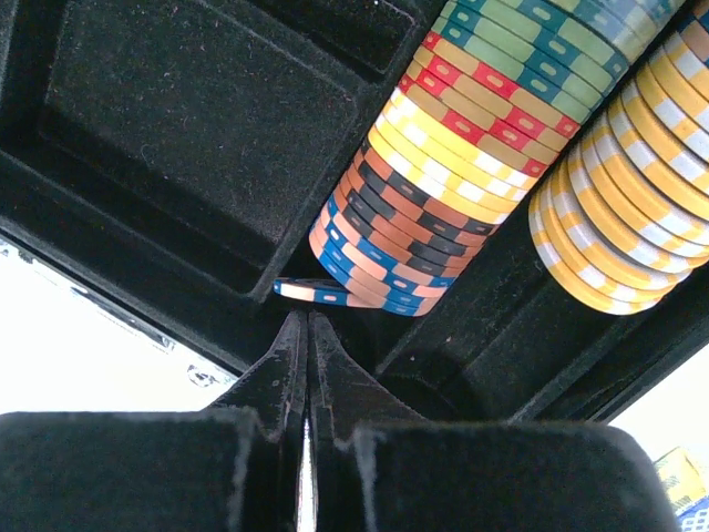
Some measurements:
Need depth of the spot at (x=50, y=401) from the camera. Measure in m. ~0.220 m
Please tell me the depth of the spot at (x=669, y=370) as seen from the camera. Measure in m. ~0.126 m
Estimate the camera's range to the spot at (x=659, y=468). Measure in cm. ~18.0 cm
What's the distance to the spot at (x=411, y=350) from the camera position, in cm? ~16.1 cm
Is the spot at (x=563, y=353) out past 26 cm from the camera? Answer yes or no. no
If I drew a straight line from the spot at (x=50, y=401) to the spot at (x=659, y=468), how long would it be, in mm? ~261 mm
